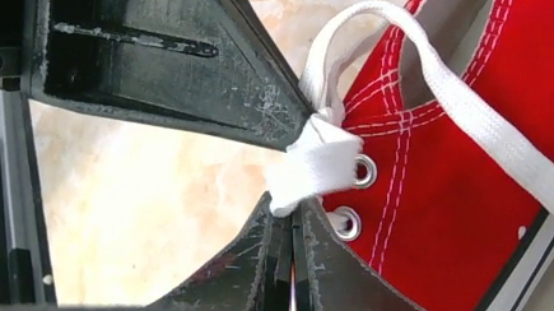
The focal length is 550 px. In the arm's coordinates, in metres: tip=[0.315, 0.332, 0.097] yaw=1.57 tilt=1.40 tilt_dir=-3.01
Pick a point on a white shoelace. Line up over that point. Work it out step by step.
White shoelace: at (315, 172)
Going straight down, the gripper lands at: (430, 263)
Offset right in the image ≈ 0.014 m (as if seen from straight overhead; perspective puts the point's pixel left of the landing spot)
Offset up in the image ≈ 0.002 m
Image right, in the arm's axes = (cos(yaw), sin(yaw)) = (cos(1.57), sin(1.57)) = (0.001, 1.000)
Image up, in the arm's axes = (-sin(yaw), cos(yaw)) = (-1.000, 0.001)
Move = offset right × image right + offset up × image up = 0.014 × (0.001, 1.000) + 0.002 × (-1.000, 0.001) = (-0.002, 0.014) m
New position = tip + move = (0.315, 0.332) + (-0.002, 0.014) = (0.313, 0.346) m
Length of the move = √((-0.002)² + 0.014²) = 0.014 m
Lined up before moving (within 0.02 m)? 0.014 < 0.02, so yes
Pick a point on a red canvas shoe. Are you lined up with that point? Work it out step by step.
Red canvas shoe: at (521, 83)
Going straight down, the gripper lands at: (430, 263)
Offset right in the image ≈ 0.060 m
Offset up in the image ≈ 0.025 m
Image right, in the arm's axes = (cos(yaw), sin(yaw)) = (cos(1.57), sin(1.57)) = (0.001, 1.000)
Image up, in the arm's axes = (-sin(yaw), cos(yaw)) = (-1.000, 0.001)
Move = offset right × image right + offset up × image up = 0.060 × (0.001, 1.000) + 0.025 × (-1.000, 0.001) = (-0.025, 0.060) m
New position = tip + move = (0.315, 0.332) + (-0.025, 0.060) = (0.290, 0.392) m
Length of the move = √((-0.025)² + 0.060²) = 0.065 m
Lined up (within 0.02 m)? 0.065 ≥ 0.02, so no
